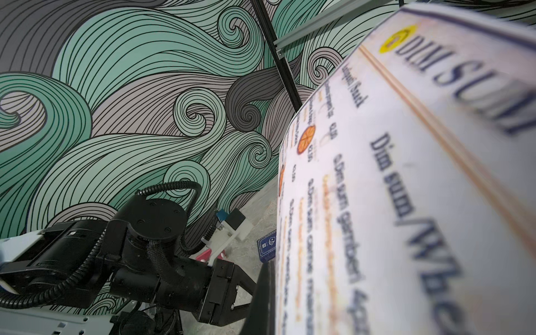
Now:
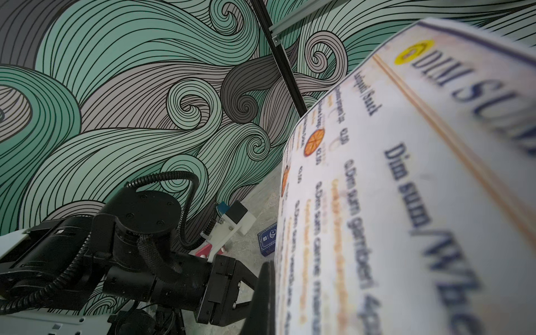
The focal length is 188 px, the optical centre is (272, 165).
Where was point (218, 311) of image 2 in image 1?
[218, 311]
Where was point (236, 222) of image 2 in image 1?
[235, 228]
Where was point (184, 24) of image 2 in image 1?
[194, 37]
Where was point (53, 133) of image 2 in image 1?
[65, 137]
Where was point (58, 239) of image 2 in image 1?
[70, 241]
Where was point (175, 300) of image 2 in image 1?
[177, 301]
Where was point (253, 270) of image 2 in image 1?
[252, 275]
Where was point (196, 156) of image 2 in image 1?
[199, 162]
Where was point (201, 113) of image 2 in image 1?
[205, 121]
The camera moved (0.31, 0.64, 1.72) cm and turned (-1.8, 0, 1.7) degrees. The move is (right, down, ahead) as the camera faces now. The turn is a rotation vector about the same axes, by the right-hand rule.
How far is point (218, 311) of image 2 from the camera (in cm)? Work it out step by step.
Match in image 1: (218, 311)
Lens distortion: small, but non-square pixels can throw off triangulation
Estimated depth ≈ 21.9 cm
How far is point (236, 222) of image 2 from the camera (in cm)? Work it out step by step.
Match in image 1: (235, 228)
Lens distortion: small
Without the rotation = (235, 228) rotated by (1.8, 0, -1.7) degrees = (237, 223)
Disparity in x = 237 - 236 = 1 px, too small to triangulate
Estimated depth ≈ 28.8 cm
